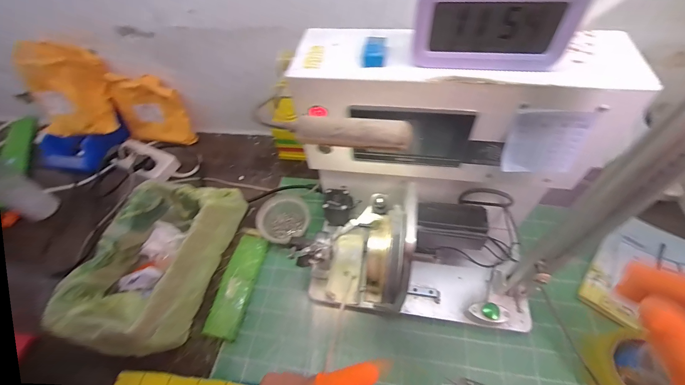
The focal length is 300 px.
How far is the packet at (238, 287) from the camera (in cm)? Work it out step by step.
Edges: (255, 235), (217, 338)
Actual size ≈ 19.6 cm
Apparent size = √((255 - 217)² + (338 - 235)²) = 110 px
Distance from the camera = focal length · actual size / apparent size = 300 · 19.6 / 110 = 53.5 cm
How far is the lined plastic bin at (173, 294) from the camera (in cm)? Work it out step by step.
Edges: (184, 184), (104, 354)
Actual size ≈ 33.2 cm
Apparent size = √((184 - 104)² + (354 - 184)²) = 188 px
Distance from the camera = focal length · actual size / apparent size = 300 · 33.2 / 188 = 53.0 cm
